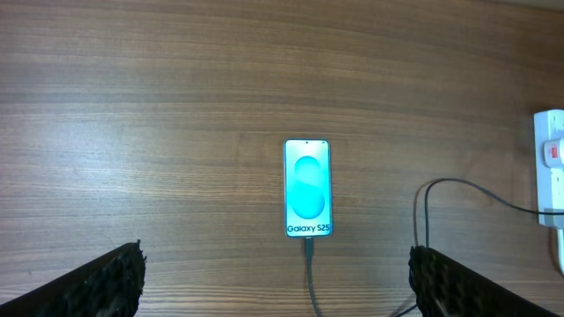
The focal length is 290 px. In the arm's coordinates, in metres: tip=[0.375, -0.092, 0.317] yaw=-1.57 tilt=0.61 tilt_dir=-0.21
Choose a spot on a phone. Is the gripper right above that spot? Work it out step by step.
Phone: at (306, 152)
Where the gripper would land: (247, 212)
Offset right in the image ≈ 0.086 m
Offset up in the image ≈ 0.091 m
Image right, in the arm's axes = (cos(yaw), sin(yaw)) = (cos(-1.57), sin(-1.57)) = (0.001, -1.000)
Image up, in the arm's axes = (-sin(yaw), cos(yaw)) = (1.000, 0.001)
Move = offset right × image right + offset up × image up = 0.086 × (0.001, -1.000) + 0.091 × (1.000, 0.001) = (0.091, -0.086) m
New position = tip + move = (0.375, -0.092) + (0.091, -0.086) = (0.466, -0.178) m
Distance to move = √(0.091² + (-0.086)²) = 0.125 m
Lined up (within 0.02 m)? 0.125 ≥ 0.02, so no
